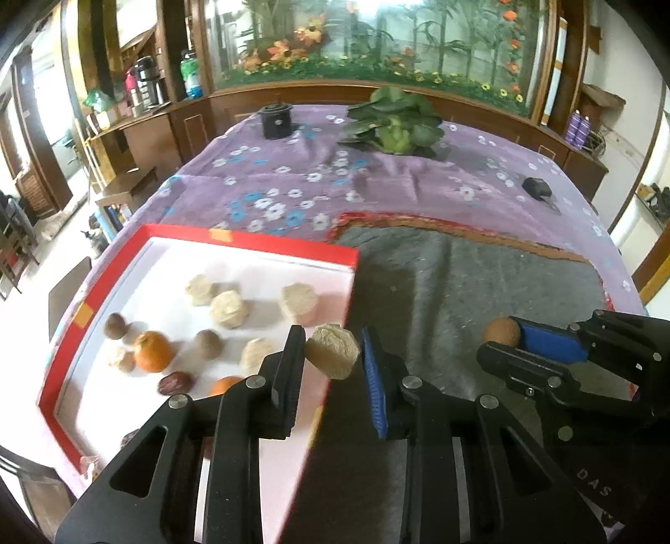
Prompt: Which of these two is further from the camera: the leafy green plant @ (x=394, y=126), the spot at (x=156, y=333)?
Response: The leafy green plant @ (x=394, y=126), it's more distant.

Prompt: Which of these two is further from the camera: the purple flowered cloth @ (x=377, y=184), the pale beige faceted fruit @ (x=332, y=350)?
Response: The purple flowered cloth, it's more distant.

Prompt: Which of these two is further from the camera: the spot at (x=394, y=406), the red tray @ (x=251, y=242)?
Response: The red tray @ (x=251, y=242), it's more distant.

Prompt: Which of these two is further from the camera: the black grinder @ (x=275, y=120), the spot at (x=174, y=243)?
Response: The black grinder @ (x=275, y=120), it's more distant.

